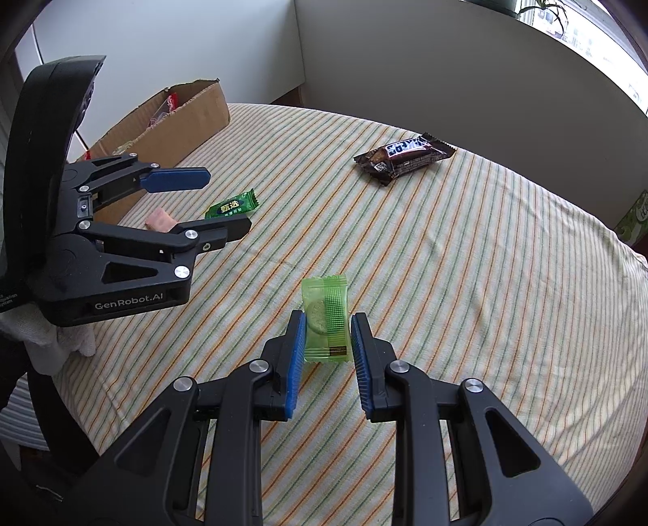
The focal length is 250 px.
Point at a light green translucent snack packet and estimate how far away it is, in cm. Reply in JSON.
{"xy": [327, 319], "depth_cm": 12.3}
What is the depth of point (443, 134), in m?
0.570
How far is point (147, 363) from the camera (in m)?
0.127
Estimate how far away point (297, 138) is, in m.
0.237
